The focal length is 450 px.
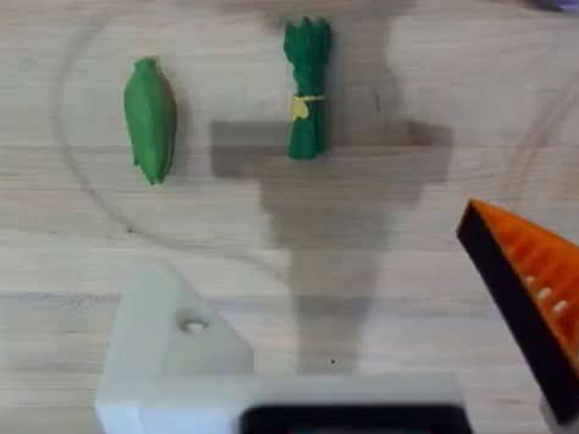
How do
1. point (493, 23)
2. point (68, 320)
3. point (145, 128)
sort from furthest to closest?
point (68, 320) > point (493, 23) > point (145, 128)

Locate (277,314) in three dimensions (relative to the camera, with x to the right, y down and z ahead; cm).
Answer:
(-1.1, 8.7, 39.7)

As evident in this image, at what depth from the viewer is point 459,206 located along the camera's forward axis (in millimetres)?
380

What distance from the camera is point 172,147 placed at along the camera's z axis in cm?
34.4

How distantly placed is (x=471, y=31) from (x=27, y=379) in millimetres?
487

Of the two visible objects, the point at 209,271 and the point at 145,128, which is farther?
the point at 209,271

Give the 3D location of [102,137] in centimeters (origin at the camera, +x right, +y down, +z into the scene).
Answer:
(-15.3, -6.5, 35.4)

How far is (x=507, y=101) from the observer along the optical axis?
0.36m

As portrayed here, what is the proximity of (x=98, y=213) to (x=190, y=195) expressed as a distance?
0.267 feet

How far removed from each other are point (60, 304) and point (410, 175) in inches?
12.75

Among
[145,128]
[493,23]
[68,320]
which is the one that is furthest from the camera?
[68,320]

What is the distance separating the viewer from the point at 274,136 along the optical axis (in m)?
0.36

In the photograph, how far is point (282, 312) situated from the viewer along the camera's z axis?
397 millimetres

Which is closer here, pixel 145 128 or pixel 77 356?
pixel 145 128

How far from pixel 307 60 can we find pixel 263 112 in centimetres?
5.6

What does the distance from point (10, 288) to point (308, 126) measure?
0.979 feet

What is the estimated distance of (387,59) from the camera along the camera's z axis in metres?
0.35

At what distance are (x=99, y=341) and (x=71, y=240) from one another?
9.8cm

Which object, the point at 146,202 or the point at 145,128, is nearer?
the point at 145,128

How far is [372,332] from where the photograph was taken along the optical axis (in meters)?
0.41

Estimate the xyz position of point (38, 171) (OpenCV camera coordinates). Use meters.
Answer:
(-0.209, -0.039, 0.357)

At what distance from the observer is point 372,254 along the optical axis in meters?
0.39

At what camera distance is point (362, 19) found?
0.34m
